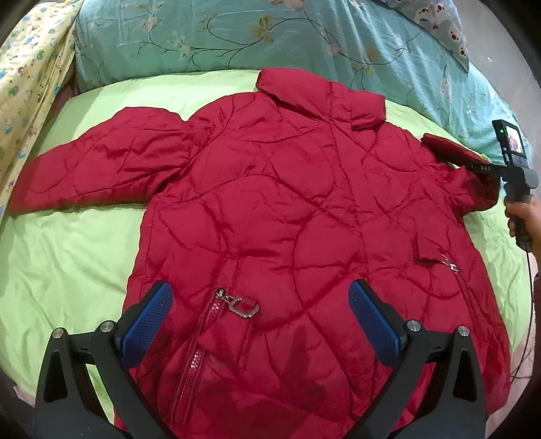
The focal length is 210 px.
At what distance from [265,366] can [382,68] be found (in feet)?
2.000

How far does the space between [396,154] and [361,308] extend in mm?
328

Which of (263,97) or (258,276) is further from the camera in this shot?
(263,97)

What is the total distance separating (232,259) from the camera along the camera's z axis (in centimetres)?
18.2

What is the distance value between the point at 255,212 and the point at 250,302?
0.084 m

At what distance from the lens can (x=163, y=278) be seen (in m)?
0.154

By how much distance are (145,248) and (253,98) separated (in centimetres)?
28.1

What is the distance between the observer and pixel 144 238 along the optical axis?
0.166 m

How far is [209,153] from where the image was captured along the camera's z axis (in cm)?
22.9

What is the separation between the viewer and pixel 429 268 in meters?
0.192

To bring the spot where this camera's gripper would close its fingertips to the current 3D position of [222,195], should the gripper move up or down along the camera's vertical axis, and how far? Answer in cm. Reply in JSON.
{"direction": "up", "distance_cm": 6.0}

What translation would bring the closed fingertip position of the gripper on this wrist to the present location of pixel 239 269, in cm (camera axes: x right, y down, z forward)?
(-1.9, 0.7, 4.6)

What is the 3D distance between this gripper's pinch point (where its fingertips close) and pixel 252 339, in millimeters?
60

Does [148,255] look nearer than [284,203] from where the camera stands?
Yes

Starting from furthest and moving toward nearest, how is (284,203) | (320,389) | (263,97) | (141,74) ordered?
(141,74)
(263,97)
(284,203)
(320,389)

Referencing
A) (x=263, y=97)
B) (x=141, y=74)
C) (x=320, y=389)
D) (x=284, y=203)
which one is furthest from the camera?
(x=141, y=74)

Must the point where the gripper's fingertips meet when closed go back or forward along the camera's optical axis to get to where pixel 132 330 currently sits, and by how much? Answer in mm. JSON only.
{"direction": "back", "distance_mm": 66}

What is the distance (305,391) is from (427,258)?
0.657 ft

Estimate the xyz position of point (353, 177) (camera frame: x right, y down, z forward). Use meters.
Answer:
(0.126, -0.060, 0.260)

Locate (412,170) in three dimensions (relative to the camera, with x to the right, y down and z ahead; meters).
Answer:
(0.264, -0.088, 0.287)

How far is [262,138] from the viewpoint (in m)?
0.260

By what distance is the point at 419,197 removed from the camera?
254 mm

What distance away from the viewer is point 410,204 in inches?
9.79

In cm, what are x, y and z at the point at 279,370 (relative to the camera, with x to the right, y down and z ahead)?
(1.5, 11.9, 13.4)

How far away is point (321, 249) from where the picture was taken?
188 mm

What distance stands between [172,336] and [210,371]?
1.62 inches

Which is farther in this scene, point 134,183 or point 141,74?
point 141,74
